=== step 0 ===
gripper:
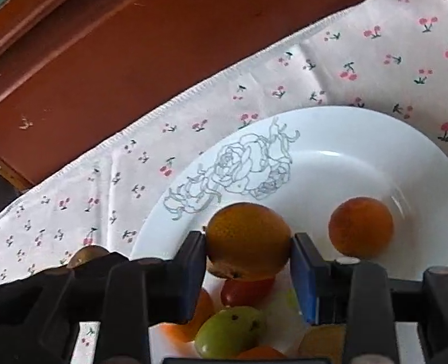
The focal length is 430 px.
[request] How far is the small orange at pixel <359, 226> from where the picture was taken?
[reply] 19 cm
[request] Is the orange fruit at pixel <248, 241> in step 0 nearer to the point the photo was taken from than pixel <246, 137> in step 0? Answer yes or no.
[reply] yes
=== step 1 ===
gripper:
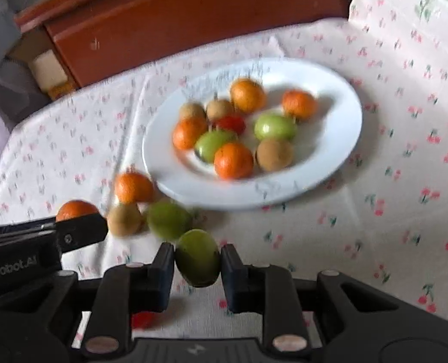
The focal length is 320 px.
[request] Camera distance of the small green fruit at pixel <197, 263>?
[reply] 13 cm
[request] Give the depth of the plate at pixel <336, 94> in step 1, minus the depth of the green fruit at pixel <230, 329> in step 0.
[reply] 9 cm
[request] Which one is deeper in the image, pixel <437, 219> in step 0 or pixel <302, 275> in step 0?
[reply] pixel <437, 219> in step 0
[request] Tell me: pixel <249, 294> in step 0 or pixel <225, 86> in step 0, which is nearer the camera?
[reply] pixel <249, 294> in step 0
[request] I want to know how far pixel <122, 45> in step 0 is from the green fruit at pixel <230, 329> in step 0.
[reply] 23 cm
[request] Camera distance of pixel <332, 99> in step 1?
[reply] 28 cm
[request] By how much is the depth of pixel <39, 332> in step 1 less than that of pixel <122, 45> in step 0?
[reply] 27 cm
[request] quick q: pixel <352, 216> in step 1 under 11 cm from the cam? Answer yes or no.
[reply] no
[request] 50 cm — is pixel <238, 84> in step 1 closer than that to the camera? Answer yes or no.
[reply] yes
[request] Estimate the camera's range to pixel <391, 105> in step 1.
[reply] 27 cm
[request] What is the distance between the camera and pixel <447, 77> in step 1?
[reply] 24 cm
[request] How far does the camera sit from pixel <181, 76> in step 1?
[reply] 40 cm
